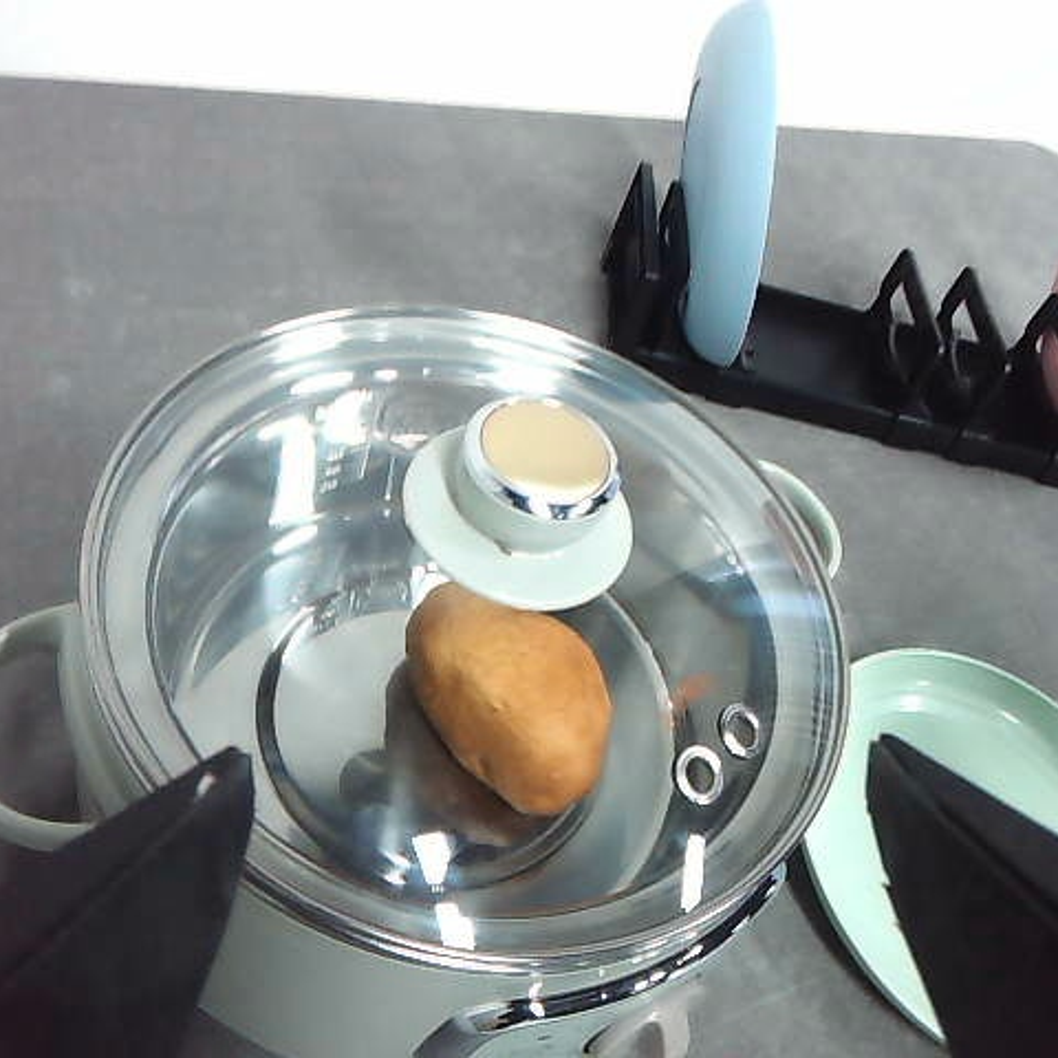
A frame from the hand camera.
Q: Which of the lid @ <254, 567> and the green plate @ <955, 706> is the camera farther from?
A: The green plate
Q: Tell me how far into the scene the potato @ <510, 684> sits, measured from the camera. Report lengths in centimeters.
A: 34.6 cm
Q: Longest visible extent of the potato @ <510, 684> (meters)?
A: 0.088 m
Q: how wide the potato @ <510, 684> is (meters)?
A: 0.062 m
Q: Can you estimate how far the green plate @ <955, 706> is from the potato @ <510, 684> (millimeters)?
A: 297 mm
